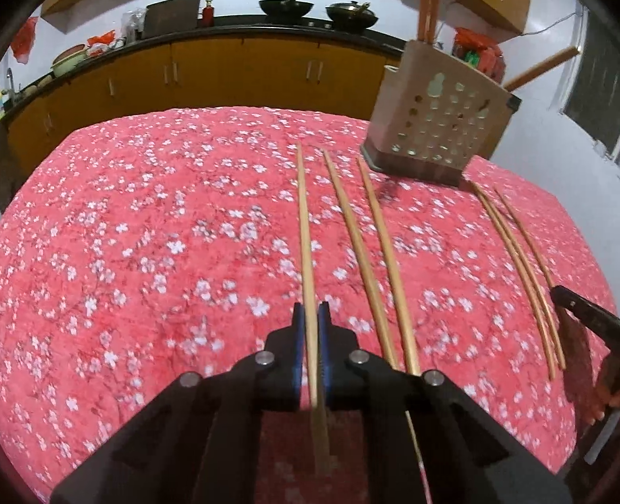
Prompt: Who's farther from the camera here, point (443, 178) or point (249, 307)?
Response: Point (443, 178)

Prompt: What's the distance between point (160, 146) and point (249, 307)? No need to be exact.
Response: 219 millimetres

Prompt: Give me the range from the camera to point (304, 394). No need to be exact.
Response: 106 millimetres

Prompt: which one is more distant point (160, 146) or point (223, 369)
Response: Point (160, 146)

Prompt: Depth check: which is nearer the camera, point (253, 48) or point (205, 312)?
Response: Point (205, 312)

